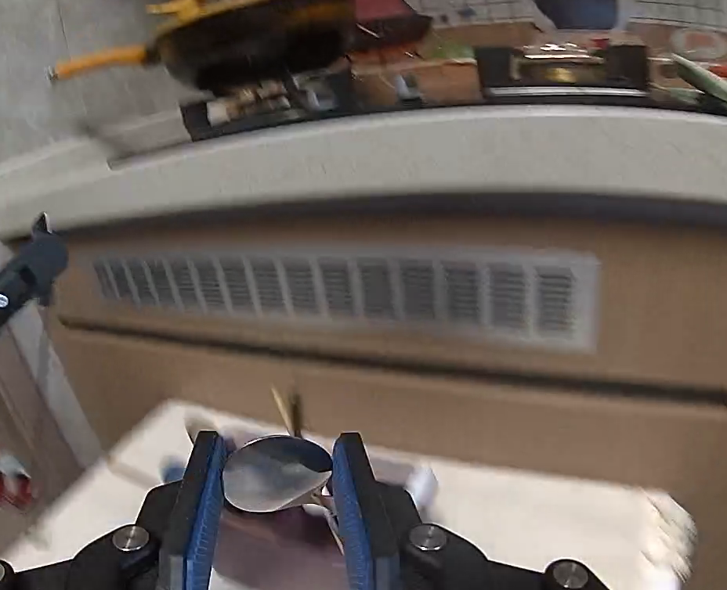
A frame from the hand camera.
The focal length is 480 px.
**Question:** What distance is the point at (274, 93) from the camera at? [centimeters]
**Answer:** 64.7 centimeters

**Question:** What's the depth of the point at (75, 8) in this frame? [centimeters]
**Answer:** 67.1 centimeters

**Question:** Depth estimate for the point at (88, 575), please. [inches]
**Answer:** 2.3 inches

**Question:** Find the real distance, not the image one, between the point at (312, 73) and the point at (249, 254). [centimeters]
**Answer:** 32.2 centimeters

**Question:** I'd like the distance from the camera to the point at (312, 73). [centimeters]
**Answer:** 62.0 centimeters

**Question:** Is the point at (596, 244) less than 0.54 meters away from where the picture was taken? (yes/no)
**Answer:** yes

